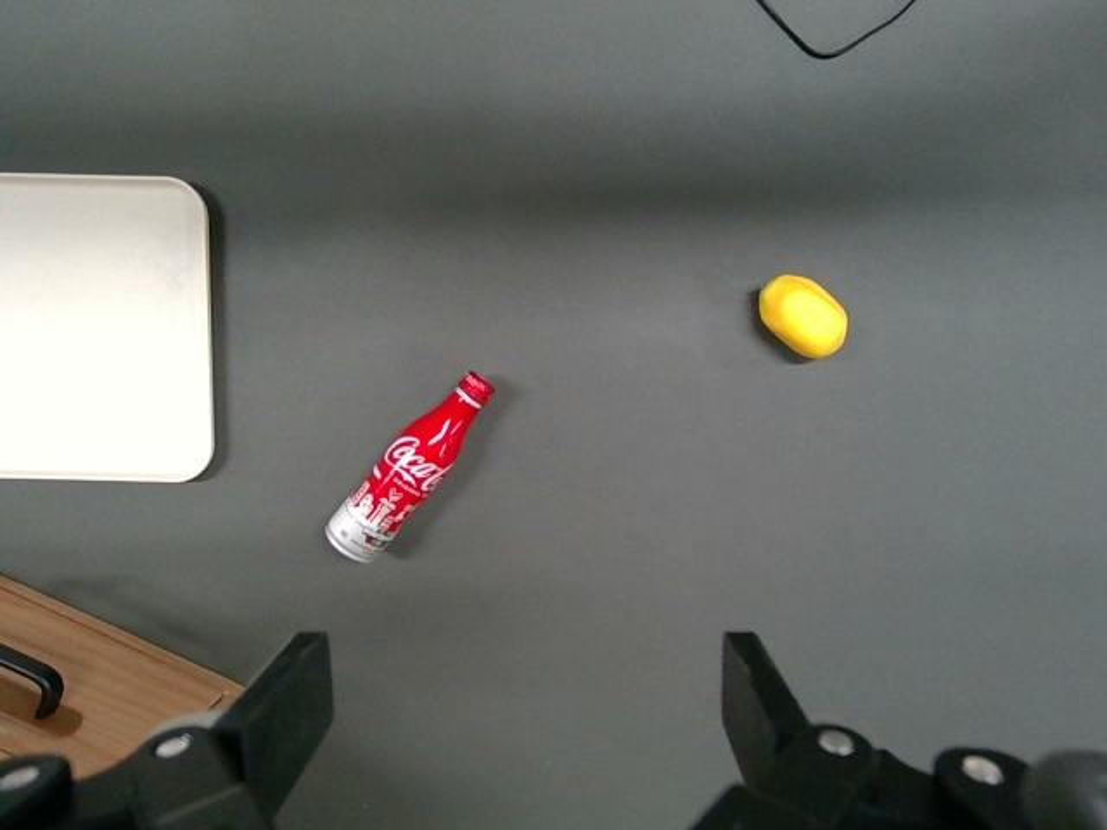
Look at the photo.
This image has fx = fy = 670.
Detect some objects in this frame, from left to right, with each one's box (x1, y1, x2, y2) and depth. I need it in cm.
- white rectangular tray: [0, 173, 214, 481]; 58.9 cm
- wooden drawer box: [0, 578, 242, 778]; 55.9 cm
- red coca-cola bottle: [325, 372, 495, 562]; 56.6 cm
- yellow lemon: [759, 275, 848, 358]; 56.1 cm

